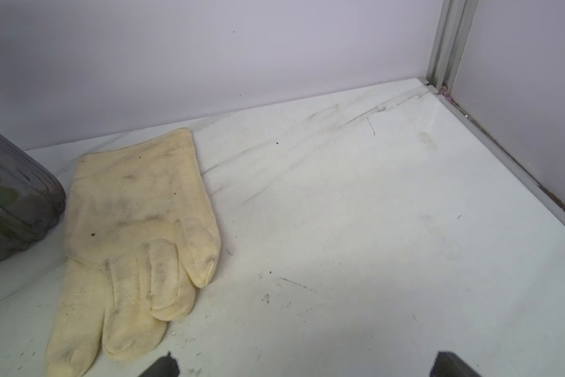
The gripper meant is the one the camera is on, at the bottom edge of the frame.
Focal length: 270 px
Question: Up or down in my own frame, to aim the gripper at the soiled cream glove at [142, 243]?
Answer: Down

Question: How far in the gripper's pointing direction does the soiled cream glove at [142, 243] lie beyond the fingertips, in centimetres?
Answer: Around 14.0 centimetres

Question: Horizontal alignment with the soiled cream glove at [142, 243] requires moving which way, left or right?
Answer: Left

